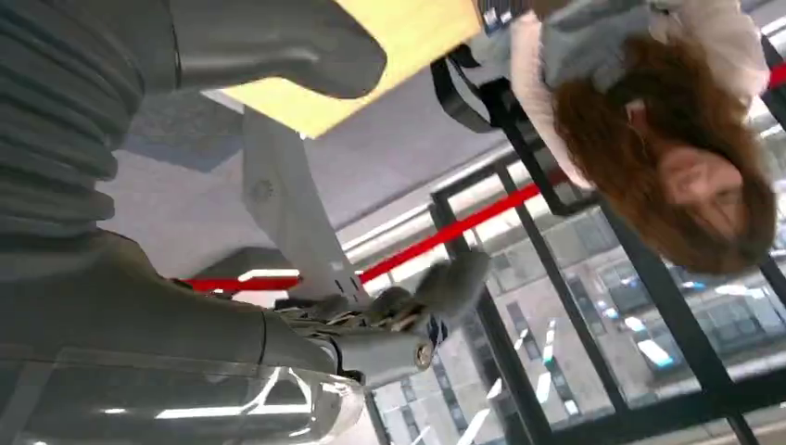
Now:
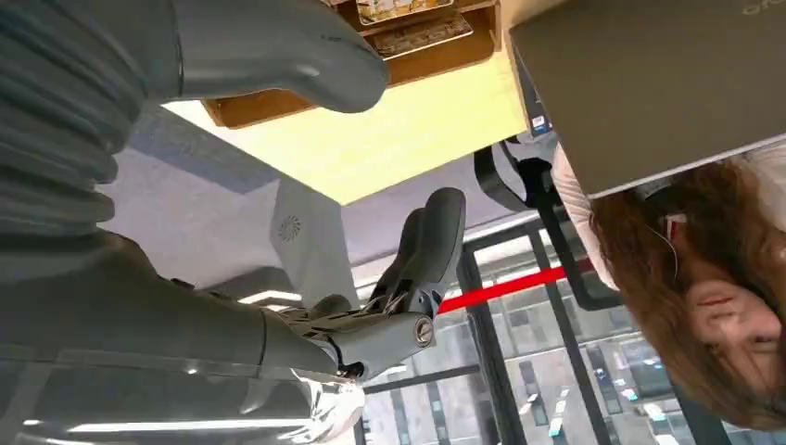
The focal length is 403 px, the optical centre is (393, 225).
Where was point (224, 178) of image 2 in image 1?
[186, 157]
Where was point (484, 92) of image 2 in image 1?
out of view
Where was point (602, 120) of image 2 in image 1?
out of view
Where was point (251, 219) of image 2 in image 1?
[221, 198]
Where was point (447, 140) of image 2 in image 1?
[405, 49]
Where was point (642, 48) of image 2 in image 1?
out of view
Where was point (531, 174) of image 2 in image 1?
[493, 101]
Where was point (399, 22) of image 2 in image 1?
out of view
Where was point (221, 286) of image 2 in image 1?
[202, 274]
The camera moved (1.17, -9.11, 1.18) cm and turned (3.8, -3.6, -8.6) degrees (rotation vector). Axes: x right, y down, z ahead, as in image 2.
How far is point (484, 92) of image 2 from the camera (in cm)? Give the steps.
In image 1: out of view, so can't triangulate
Depth ≈ 52.9 cm
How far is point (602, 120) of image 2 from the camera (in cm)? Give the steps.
In image 1: out of view, so can't triangulate
Depth ≈ 29.9 cm
